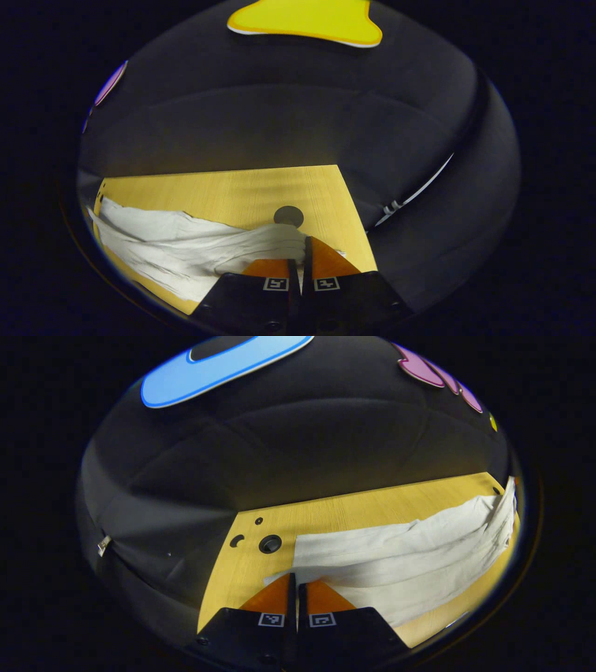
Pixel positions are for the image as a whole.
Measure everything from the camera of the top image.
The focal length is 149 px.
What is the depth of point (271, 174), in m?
0.352
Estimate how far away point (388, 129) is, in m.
0.238
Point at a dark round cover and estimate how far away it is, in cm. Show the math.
Location: (288, 216)
Edge pixels: (274, 212), (304, 218)
Size in pixels = √((304 − 274)² + (218 − 212)²) = 31 px
Actual size ≈ 5.8 cm
Distance = focal length × actual size / size in pixels = 149 × 5.8 / 31 = 27.9 cm
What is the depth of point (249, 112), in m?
0.182
